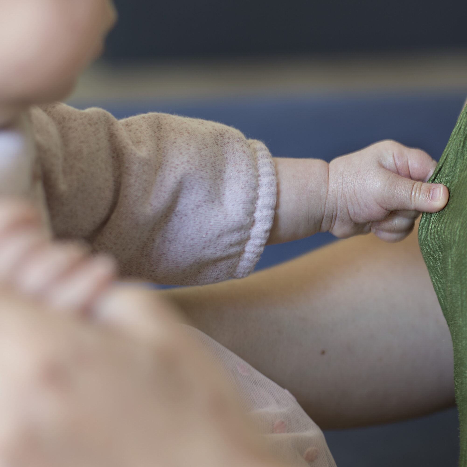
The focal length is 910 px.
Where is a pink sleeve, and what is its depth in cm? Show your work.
Position in the image: (157, 191)
Edges: (37, 150), (268, 229)
Size in pixels = √((268 − 37)² + (229 − 150)²) = 244 px
Real size ≈ 12.3 cm
Distance from the camera = focal length × real size ÷ size in pixels = 910 × 12.3 ÷ 244 = 45.9 cm
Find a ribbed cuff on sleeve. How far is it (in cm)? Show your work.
Position in the image: (260, 209)
Edges: (248, 274), (266, 147)
Size in pixels = √((266 − 248)² + (274 − 147)²) = 128 px
Real size ≈ 6.7 cm
Distance from the camera = focal length × real size ÷ size in pixels = 910 × 6.7 ÷ 128 = 47.6 cm
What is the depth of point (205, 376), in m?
0.32
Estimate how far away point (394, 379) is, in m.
0.52
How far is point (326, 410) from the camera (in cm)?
52.5
